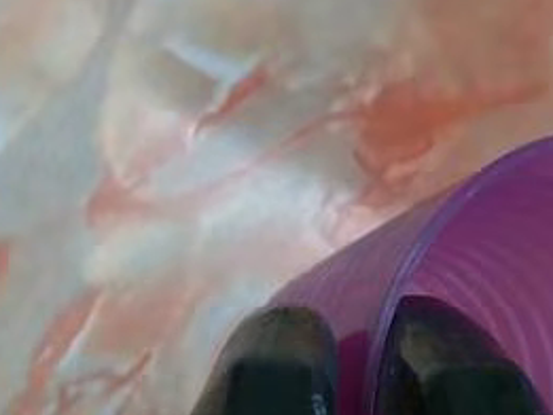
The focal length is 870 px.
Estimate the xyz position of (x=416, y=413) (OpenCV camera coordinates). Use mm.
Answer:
(12, 17, 71)

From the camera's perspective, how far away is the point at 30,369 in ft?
0.721

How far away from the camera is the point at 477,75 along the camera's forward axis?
8.89 inches

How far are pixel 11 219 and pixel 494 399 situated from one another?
201 millimetres

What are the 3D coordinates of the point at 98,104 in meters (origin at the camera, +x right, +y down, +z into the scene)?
(-0.053, -0.030, 0.260)

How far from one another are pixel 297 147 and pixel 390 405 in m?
0.156

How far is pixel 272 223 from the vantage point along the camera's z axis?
221 millimetres

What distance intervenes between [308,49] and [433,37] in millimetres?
35

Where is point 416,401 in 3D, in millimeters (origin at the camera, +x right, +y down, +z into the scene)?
(12, 17, 72)

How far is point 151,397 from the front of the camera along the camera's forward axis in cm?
20.6

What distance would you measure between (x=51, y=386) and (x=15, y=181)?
6.8 cm

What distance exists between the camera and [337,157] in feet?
0.740

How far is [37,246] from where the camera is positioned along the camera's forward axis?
239mm

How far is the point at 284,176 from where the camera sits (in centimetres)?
22.7

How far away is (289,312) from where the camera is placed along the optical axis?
94 millimetres

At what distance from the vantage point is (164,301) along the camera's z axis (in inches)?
8.60

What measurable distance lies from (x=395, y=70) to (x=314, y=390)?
173 millimetres

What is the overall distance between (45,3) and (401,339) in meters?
0.238
